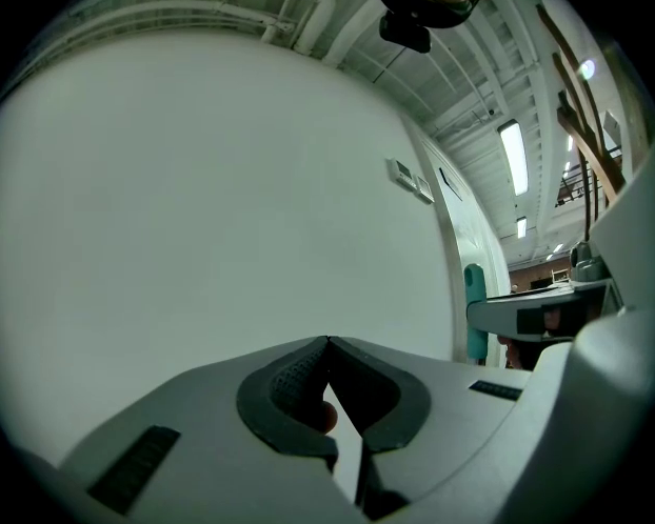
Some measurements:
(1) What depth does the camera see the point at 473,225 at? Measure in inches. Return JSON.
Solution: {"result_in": 37.9}
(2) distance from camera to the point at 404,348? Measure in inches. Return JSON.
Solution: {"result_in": 11.3}
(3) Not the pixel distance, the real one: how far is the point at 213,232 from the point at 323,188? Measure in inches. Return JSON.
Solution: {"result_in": 7.7}
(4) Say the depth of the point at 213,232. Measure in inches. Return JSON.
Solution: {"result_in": 6.8}
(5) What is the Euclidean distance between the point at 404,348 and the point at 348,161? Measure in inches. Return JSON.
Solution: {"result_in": 17.0}
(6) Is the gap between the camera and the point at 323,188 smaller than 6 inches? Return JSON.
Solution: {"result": false}
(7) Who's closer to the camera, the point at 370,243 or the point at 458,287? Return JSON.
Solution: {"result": "point at 370,243"}
